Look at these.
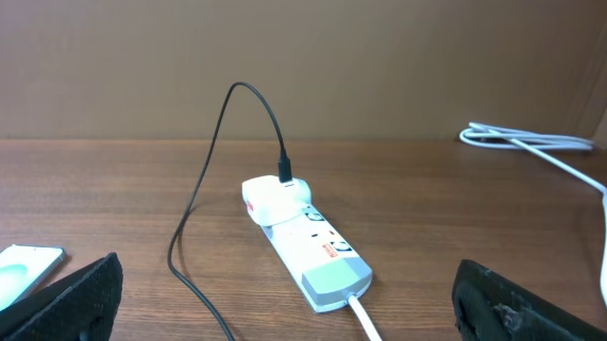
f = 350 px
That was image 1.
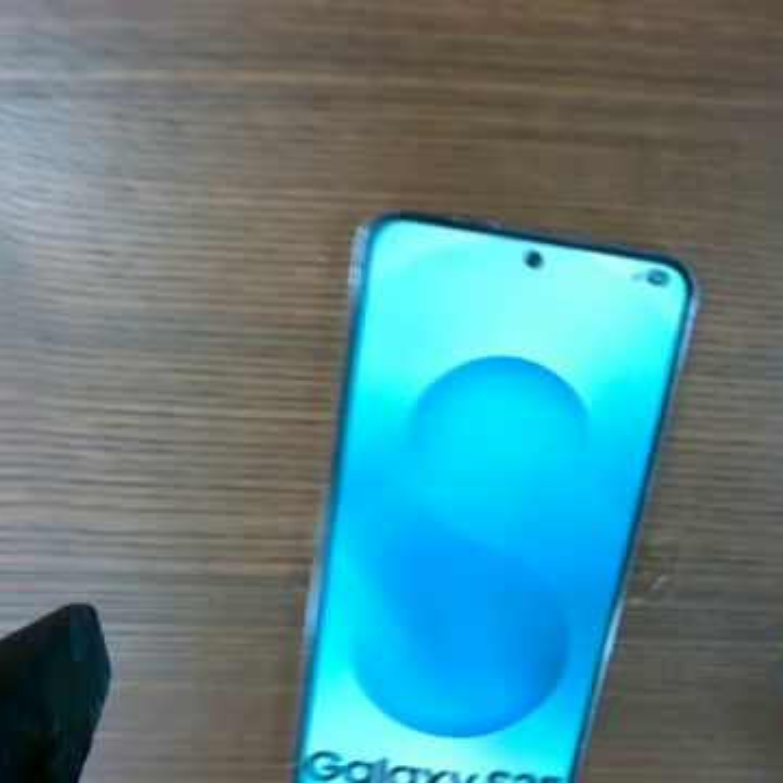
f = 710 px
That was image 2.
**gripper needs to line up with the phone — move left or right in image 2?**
right

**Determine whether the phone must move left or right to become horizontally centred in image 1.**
right

